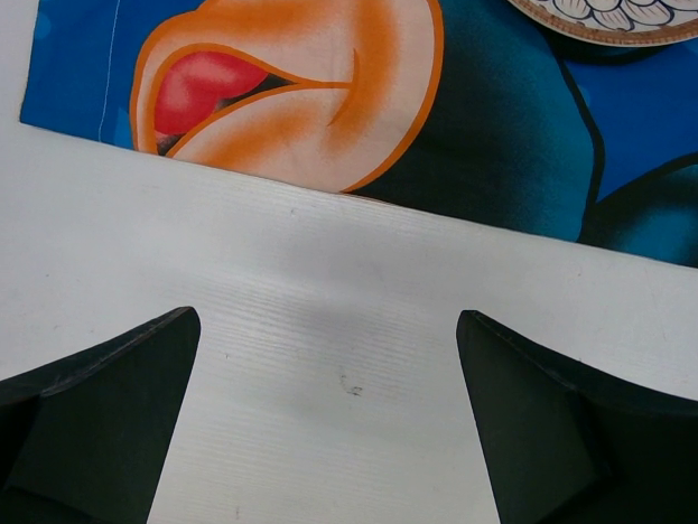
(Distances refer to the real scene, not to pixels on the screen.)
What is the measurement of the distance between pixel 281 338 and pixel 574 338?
0.601ft

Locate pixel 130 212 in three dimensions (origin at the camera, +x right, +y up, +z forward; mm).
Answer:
(-135, 31, 267)

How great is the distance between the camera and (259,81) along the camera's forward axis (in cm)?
25.3

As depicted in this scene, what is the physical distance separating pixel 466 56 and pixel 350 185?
0.317 ft

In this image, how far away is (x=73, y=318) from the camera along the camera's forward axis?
27.5 cm

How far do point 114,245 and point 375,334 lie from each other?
17.2cm

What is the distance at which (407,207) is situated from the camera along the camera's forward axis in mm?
263

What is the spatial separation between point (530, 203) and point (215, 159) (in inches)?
7.44

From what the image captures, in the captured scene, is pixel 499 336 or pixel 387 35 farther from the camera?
pixel 387 35

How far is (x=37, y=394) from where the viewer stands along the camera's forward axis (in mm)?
75

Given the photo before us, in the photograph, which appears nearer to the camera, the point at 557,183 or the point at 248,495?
the point at 557,183

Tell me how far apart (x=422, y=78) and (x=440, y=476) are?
0.812 ft

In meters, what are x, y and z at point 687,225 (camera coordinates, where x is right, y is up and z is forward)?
(0.200, 0.021, 0.258)

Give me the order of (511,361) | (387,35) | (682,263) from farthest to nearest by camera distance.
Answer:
(682,263)
(387,35)
(511,361)

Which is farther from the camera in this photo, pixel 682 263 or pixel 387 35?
pixel 682 263

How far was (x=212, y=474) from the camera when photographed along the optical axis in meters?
0.286

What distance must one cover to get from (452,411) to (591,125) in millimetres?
190

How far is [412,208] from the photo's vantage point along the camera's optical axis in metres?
0.264

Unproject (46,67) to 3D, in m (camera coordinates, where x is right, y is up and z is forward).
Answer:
(-0.179, 0.115, 0.256)

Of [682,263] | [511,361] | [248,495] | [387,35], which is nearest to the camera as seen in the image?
[511,361]

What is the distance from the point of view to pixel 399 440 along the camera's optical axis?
28.2cm

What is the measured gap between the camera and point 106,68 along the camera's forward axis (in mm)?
256

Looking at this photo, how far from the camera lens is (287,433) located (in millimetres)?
282
